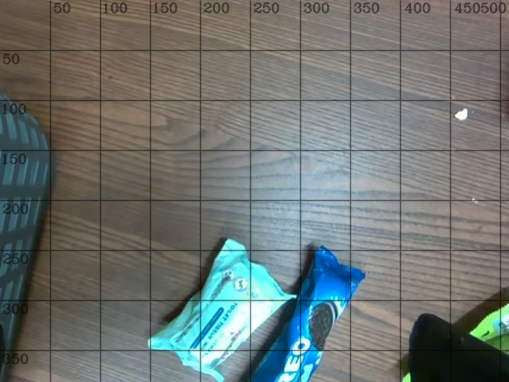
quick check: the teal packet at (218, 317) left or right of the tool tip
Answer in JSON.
{"estimate": "right"}
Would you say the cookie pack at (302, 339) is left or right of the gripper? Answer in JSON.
{"estimate": "right"}
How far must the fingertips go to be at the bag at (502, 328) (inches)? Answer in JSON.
{"estimate_in": 15.4}
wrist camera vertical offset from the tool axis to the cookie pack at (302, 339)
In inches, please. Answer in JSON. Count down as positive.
{"down_in": 7.6}
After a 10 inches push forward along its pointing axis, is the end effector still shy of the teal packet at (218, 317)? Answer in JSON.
{"estimate": false}
